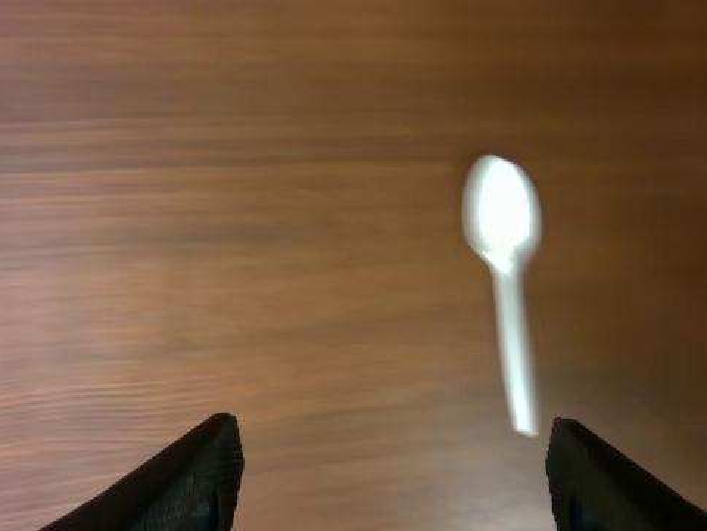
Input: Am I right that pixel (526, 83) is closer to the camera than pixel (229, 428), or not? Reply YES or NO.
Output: NO.
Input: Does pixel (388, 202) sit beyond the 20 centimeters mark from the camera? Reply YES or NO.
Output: YES.
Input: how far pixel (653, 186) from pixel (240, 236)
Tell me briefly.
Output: roughly 26.6 centimeters
